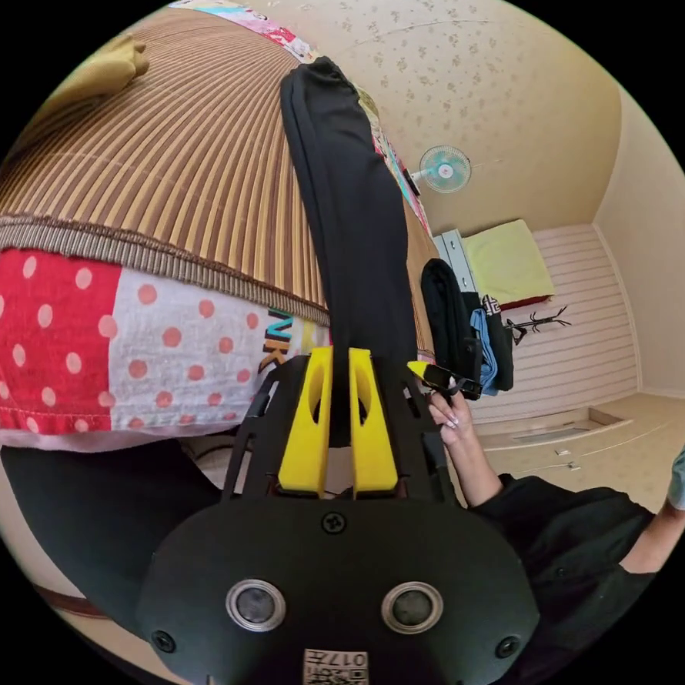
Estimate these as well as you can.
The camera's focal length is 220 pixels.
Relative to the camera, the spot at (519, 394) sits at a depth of 201.9 cm.
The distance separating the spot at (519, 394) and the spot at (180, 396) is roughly 297.8 cm.
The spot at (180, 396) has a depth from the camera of 11.1 cm.
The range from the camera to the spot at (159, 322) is 9.3 cm.
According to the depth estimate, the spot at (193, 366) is 11.4 cm from the camera.
